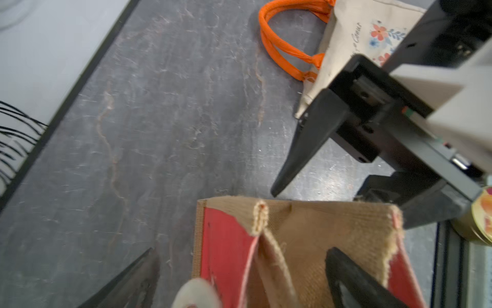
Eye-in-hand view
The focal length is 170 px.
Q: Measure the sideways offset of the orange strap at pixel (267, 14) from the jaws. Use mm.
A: It's 49 millimetres to the right.
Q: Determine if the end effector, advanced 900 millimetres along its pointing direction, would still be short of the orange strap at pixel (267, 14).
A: No.
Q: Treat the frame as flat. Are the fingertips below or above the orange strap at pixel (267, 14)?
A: In the frame, the fingertips are below the orange strap at pixel (267, 14).
